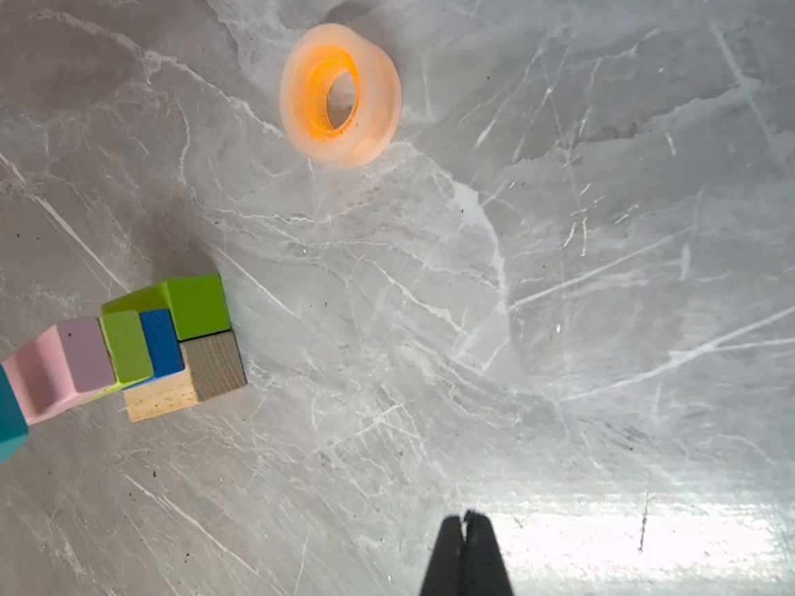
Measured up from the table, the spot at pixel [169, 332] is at 3 centimetres.
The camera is 17 centimetres above the table.
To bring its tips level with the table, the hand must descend 9 centimetres.
